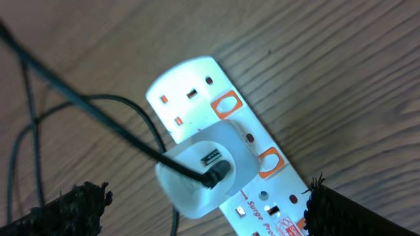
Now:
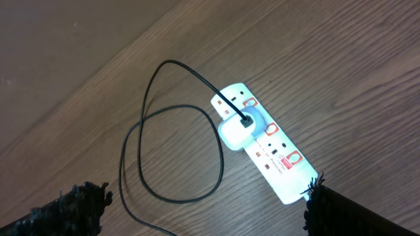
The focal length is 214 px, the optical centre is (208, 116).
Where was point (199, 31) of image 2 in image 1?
out of view
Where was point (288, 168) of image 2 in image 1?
out of view
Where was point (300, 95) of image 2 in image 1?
[331, 85]
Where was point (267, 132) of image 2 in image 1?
[261, 170]
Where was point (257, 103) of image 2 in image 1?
[241, 104]
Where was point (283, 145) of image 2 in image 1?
[293, 198]
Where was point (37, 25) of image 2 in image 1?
out of view
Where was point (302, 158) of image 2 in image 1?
hidden
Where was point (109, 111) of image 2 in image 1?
out of view
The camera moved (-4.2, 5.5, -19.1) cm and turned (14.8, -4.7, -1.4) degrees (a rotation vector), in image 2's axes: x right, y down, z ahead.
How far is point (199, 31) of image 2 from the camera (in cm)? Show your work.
Same point in image 1: out of view, so can't triangulate
Depth by eye ~ 44.3 cm
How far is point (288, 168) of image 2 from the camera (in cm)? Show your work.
Same point in image 1: out of view, so can't triangulate
Depth by eye ~ 30.8 cm
